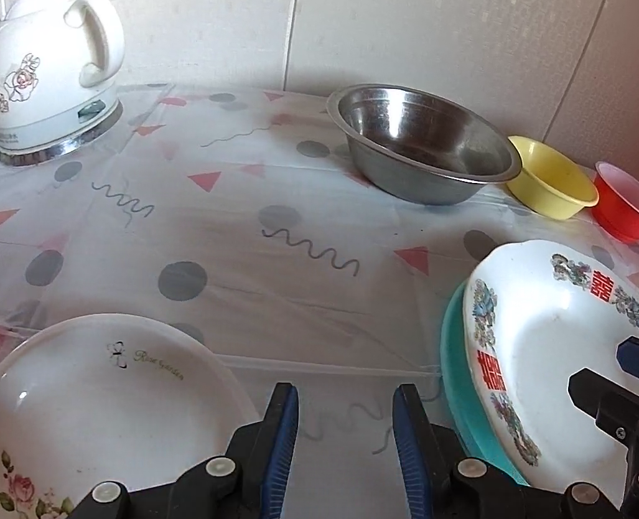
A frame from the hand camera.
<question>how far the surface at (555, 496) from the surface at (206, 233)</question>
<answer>24.0 cm</answer>
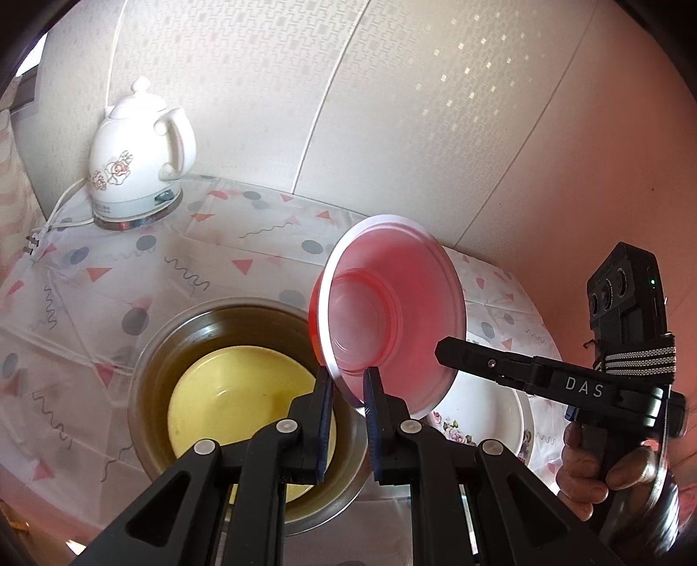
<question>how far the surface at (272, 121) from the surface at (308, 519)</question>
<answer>48.2 cm</answer>
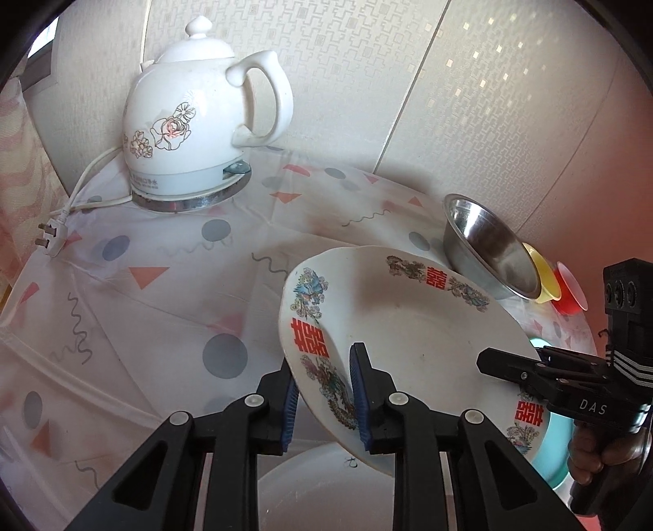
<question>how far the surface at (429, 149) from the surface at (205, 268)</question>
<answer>36.2 cm</answer>
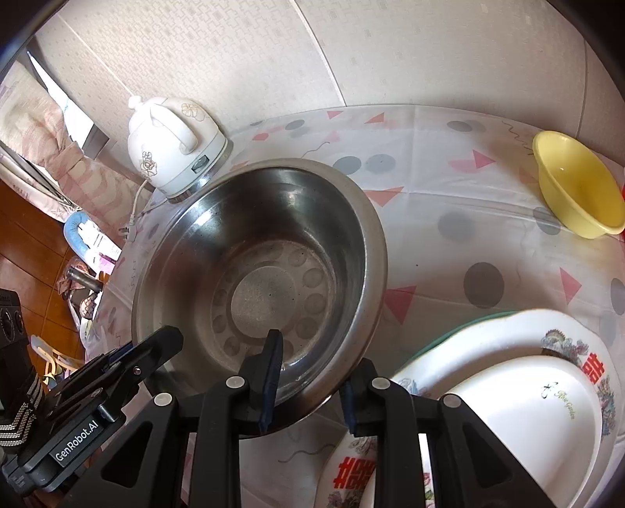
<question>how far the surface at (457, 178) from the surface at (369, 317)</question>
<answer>17.0 cm</answer>
